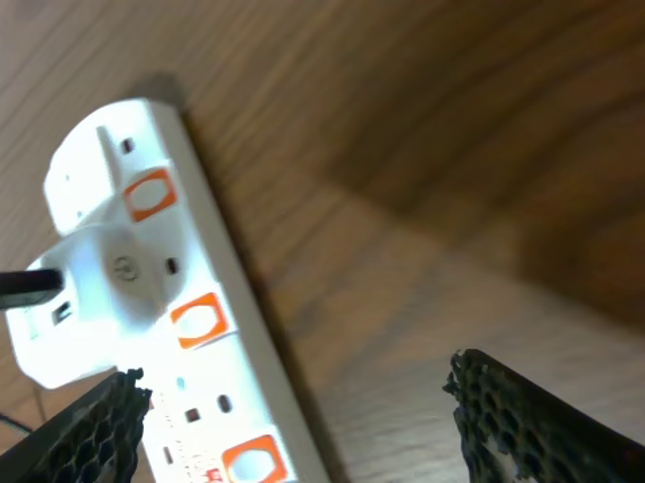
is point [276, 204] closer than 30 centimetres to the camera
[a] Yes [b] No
[a] Yes
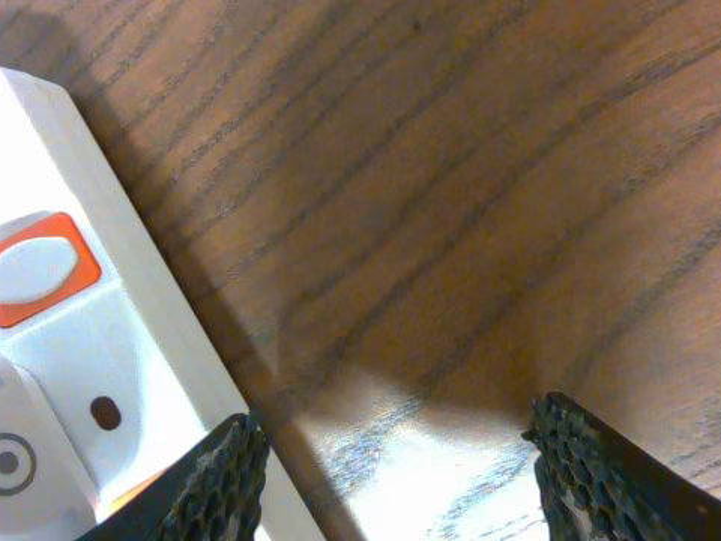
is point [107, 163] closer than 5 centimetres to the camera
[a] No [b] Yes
[a] No
